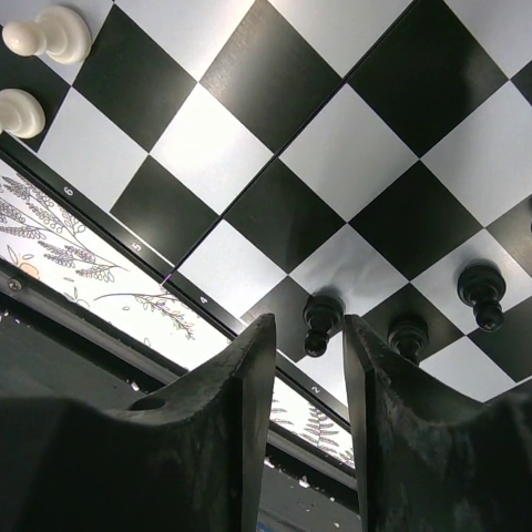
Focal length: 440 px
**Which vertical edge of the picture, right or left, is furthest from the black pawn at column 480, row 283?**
left

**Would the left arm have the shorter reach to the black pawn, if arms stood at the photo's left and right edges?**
no

